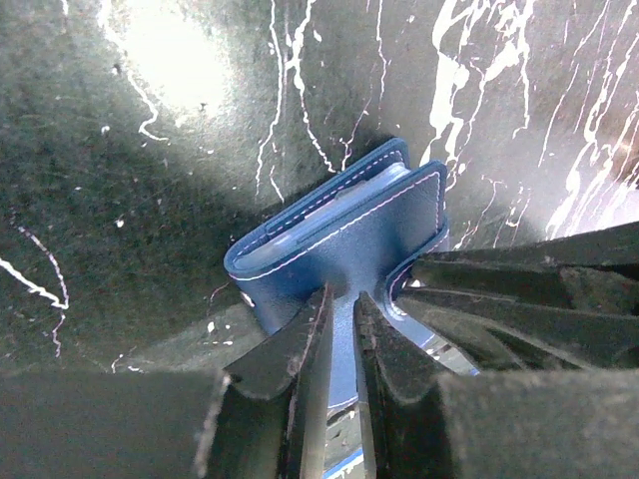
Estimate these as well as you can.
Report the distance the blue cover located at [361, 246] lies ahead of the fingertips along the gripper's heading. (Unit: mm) 10
